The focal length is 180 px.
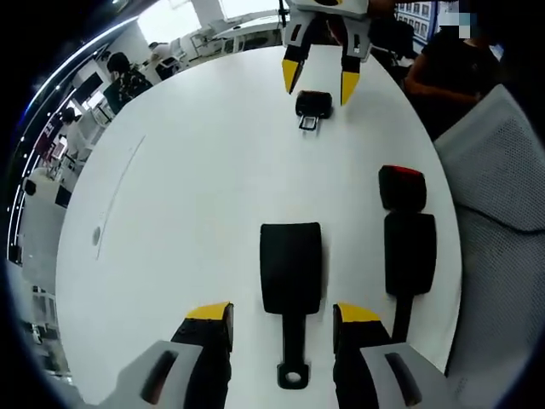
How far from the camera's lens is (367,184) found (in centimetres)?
17.8

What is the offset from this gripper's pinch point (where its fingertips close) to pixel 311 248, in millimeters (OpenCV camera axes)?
(21, -35, 18)

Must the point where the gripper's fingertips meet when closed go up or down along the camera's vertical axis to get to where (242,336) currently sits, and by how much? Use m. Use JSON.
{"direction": "down", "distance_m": 0.053}

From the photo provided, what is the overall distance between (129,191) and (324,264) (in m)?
0.31

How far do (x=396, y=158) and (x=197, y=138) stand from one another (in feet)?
0.92

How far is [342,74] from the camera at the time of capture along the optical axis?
15.2 centimetres

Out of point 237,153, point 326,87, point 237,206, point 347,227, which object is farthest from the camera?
point 326,87

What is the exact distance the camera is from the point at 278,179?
193 mm

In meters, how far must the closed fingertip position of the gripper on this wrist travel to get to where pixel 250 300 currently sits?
0.05

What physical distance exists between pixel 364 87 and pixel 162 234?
1.336ft

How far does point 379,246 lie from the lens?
154mm

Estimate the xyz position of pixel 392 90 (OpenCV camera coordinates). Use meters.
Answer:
(0.228, -0.254, 0.242)

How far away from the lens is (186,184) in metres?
0.21

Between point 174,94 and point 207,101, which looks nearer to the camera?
point 207,101

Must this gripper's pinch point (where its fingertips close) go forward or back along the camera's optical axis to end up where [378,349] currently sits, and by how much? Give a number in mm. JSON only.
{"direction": "back", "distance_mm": 64}

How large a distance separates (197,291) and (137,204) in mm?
173

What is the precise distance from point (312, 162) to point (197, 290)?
186 mm

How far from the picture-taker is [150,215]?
20.2cm

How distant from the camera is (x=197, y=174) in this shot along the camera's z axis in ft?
0.69

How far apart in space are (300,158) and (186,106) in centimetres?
28.6

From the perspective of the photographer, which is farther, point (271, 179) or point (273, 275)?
point (271, 179)

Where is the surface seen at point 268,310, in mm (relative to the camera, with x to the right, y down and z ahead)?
(-8, 74, 131)

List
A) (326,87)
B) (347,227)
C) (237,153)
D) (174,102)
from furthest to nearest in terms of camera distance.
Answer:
(174,102)
(326,87)
(237,153)
(347,227)

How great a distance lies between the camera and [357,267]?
15.1 centimetres

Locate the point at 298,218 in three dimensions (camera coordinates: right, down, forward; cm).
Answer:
(1.9, 0.1, 17.4)

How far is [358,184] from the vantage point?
179mm
